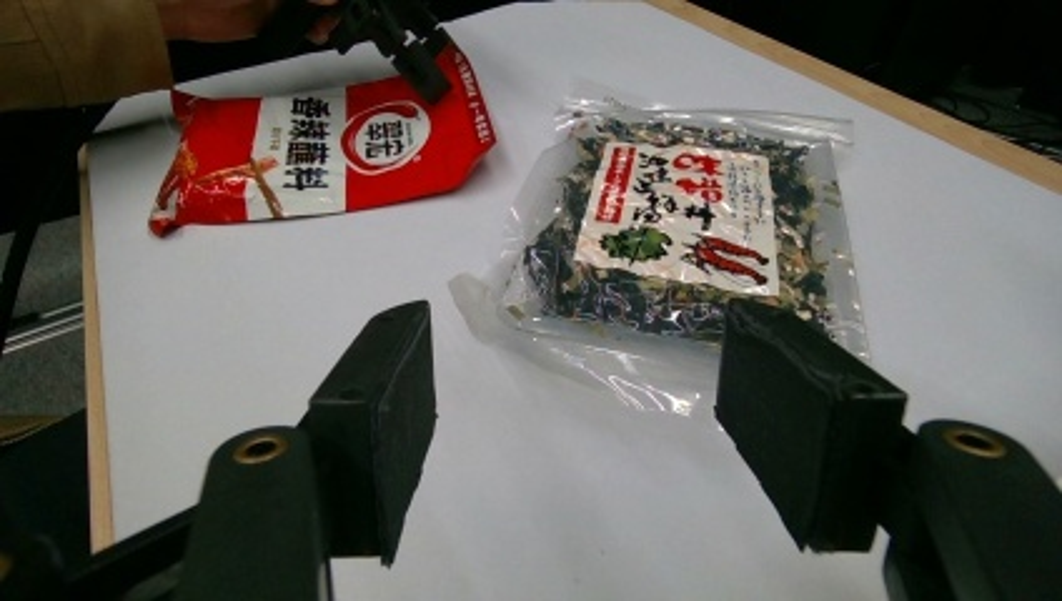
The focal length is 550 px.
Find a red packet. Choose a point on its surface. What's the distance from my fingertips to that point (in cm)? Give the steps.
Where the fingertips would meet: pixel (573, 332), depth ~ 11.2 cm
Red packet: pixel (351, 148), depth ~ 37.6 cm
Ahead = object depth - fingertip depth = 37.6 - 11.2 = 26.4 cm
Right of the fingertips ~ -13.2 cm
Down from the fingertips ~ -11.2 cm
Distance = sqrt(ahead**2 + right**2 + down**2) = sqrt(26.4**2 + (-13.2)**2 + (-11.2)**2) = 31.6 cm
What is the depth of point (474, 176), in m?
0.35
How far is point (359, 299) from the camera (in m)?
0.28
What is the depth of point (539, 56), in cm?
46.8
